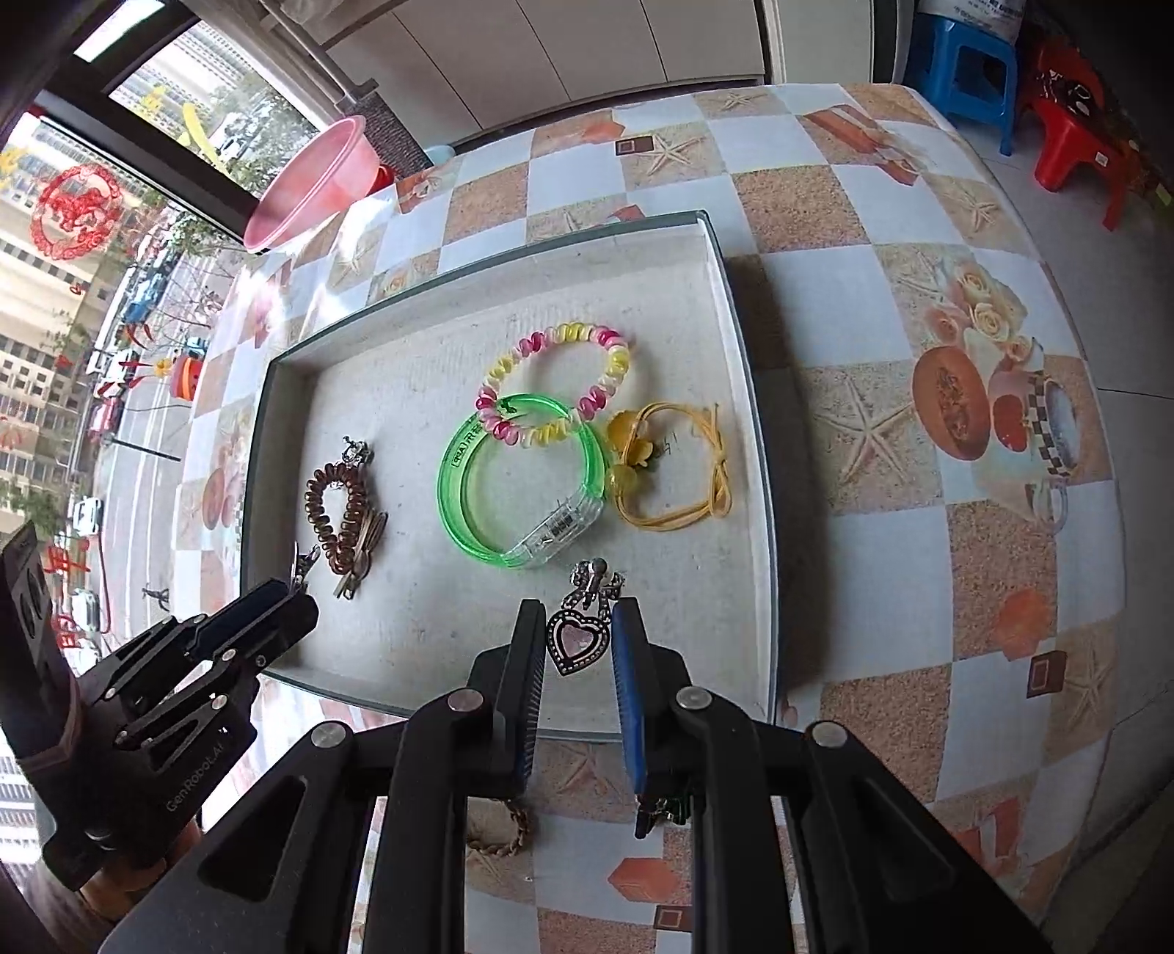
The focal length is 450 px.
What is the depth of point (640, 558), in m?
0.179
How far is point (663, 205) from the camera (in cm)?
21.1
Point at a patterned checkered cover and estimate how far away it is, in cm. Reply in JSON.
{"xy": [870, 240], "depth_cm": 16.4}
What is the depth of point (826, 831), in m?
0.045
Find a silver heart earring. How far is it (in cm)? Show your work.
Pixel: (577, 637)
Edges: (559, 672), (607, 573)
Size in pixels = √((607 - 559)² + (672 - 573)²) = 110 px
Physical size ≈ 3.2 cm
Depth = focal length × physical size / size in pixels = 450 × 3.2 / 110 = 13.1 cm
